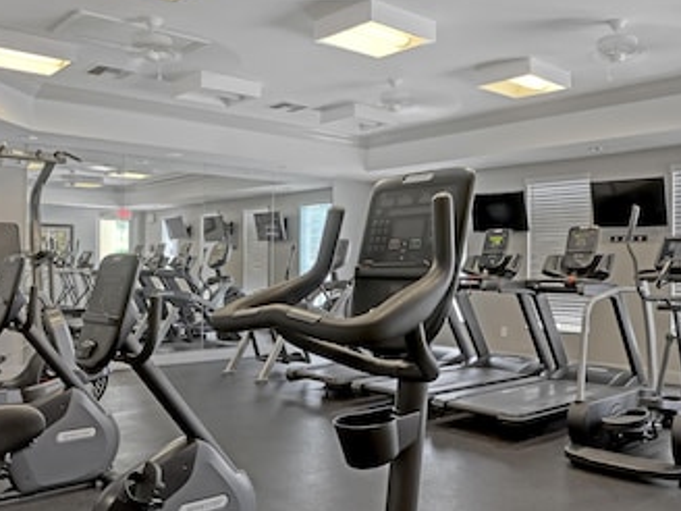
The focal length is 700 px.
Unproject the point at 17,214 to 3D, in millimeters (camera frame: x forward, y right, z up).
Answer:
(7882, -3439, 437)

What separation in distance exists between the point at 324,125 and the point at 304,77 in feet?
7.36

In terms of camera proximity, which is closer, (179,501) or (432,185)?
(432,185)

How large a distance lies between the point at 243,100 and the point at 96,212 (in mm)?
2839

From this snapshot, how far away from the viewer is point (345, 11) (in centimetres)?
448

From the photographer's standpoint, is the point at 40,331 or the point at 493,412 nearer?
the point at 40,331

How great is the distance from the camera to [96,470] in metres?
4.09

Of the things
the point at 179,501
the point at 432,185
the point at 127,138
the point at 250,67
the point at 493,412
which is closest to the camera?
the point at 432,185

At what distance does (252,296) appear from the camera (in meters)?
1.69

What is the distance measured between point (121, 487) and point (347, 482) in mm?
1843

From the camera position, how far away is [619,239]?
740 cm

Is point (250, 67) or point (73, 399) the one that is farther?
point (250, 67)

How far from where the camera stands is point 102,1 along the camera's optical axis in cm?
458

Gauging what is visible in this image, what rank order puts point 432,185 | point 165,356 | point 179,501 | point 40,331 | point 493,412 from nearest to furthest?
point 432,185
point 179,501
point 40,331
point 493,412
point 165,356

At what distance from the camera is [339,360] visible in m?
1.51

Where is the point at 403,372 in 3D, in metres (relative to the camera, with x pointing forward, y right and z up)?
(1.50, 0.14, -0.25)

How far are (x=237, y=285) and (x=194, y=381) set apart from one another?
2.36 metres

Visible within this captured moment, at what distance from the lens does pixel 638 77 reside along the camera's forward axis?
6346mm

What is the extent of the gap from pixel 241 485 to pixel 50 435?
4.91ft

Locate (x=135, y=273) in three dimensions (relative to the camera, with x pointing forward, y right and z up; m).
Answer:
(2.99, -0.84, -0.07)

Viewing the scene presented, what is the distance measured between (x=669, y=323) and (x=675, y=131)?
209 centimetres

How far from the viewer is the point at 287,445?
5.07m

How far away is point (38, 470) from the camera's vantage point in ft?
12.6
